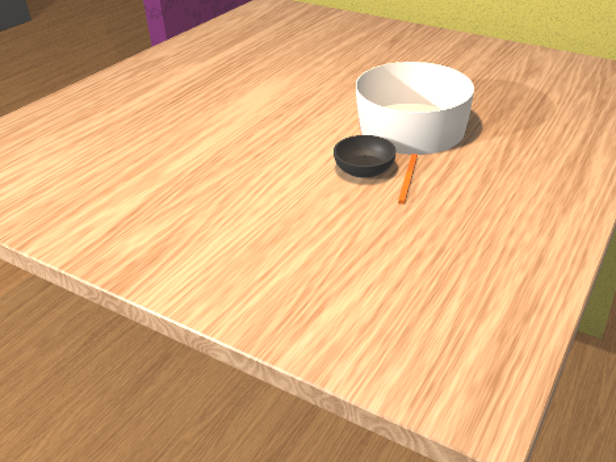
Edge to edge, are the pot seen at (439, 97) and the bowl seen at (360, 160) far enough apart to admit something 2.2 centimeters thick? Nope.
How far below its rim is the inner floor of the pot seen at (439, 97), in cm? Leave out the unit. 7.0
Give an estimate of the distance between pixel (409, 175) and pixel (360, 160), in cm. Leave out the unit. 7.8
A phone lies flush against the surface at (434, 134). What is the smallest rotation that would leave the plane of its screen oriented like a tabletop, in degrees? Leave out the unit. 83
